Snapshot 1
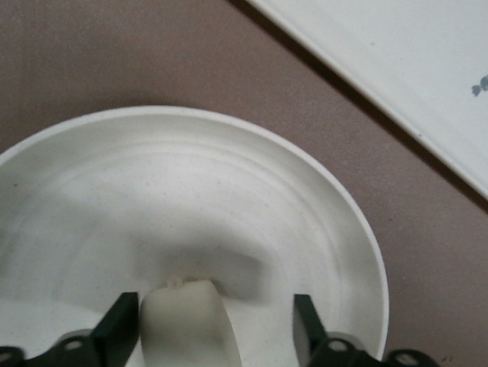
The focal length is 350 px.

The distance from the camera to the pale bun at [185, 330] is 14 centimetres.
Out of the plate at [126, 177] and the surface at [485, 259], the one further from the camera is the surface at [485, 259].
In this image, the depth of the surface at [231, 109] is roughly 15 centimetres.
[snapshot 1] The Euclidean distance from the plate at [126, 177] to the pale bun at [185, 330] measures 7 centimetres.
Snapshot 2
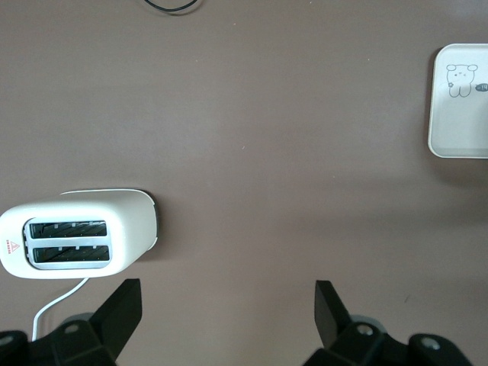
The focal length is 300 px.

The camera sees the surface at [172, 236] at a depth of 64 centimetres.
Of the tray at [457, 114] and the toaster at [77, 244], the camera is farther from the tray.
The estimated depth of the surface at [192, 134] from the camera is 61 centimetres.
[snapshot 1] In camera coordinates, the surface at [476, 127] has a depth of 17 centimetres.
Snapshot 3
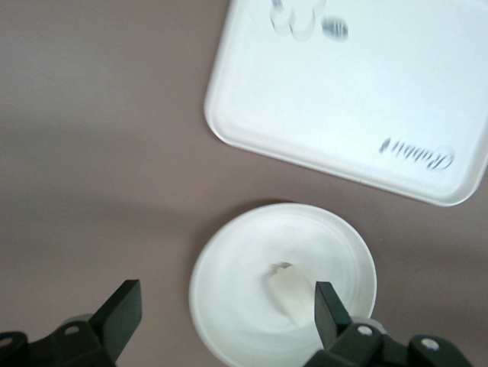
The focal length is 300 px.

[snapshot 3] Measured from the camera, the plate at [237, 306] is 33 centimetres away.
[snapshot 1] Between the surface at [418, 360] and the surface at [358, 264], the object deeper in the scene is the surface at [358, 264].
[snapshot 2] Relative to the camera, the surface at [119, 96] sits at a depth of 61 centimetres.
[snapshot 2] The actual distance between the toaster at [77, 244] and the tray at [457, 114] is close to 76 centimetres.
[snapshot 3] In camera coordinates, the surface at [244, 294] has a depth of 33 centimetres.
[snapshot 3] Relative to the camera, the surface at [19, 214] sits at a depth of 30 centimetres.
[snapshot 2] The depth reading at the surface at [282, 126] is 61 centimetres.
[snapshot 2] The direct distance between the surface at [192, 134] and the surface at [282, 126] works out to 19 centimetres.
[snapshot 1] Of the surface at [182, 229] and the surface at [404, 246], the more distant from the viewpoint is the surface at [404, 246].
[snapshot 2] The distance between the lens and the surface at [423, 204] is 62 centimetres.
